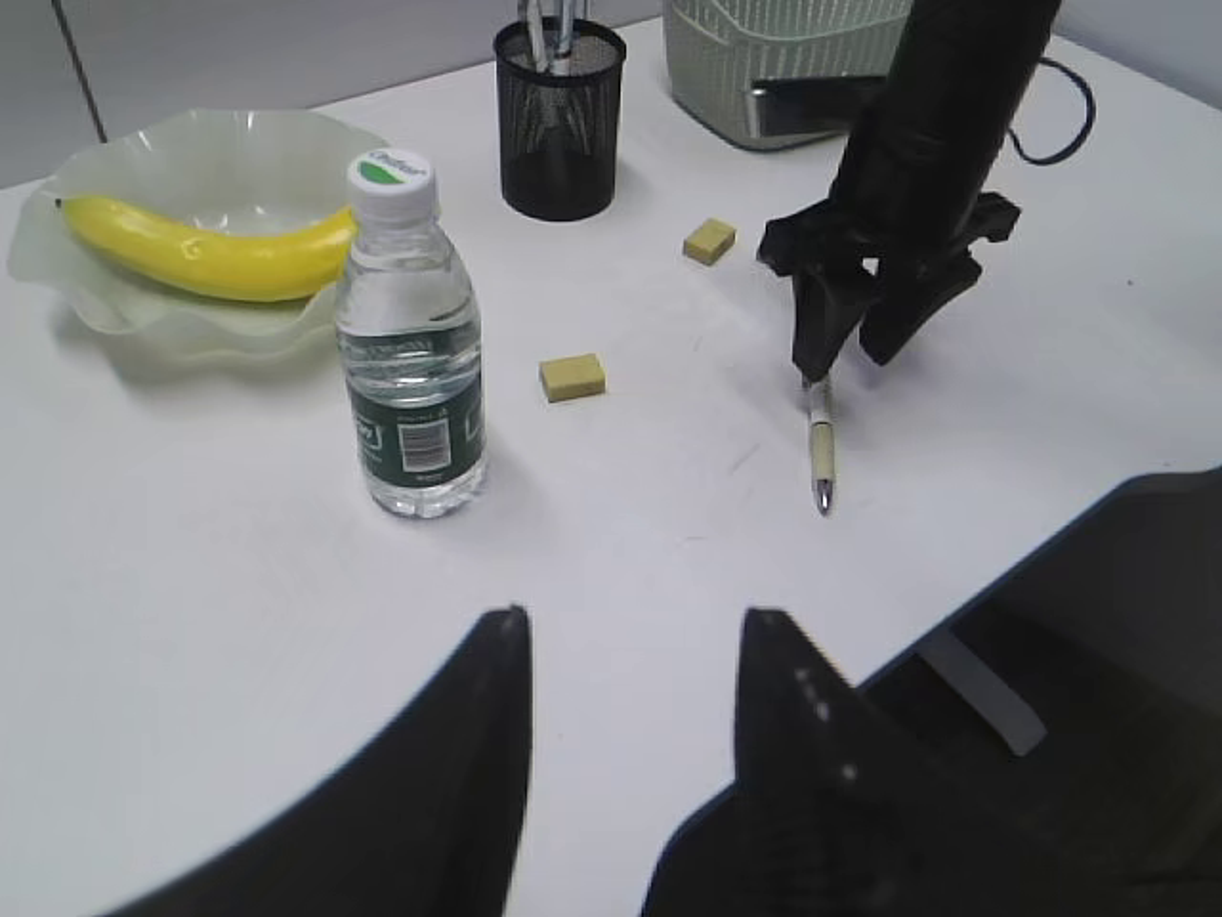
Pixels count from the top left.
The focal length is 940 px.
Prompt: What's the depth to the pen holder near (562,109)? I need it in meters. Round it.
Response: 0.57m.

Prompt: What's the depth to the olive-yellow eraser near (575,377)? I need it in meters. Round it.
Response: 0.50m.

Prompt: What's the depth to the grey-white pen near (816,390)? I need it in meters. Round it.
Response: 0.51m.

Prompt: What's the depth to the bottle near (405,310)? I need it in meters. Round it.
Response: 0.36m.

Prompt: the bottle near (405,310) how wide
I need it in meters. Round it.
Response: 0.06m.

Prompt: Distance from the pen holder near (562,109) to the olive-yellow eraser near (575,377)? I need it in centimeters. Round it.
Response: 18cm.

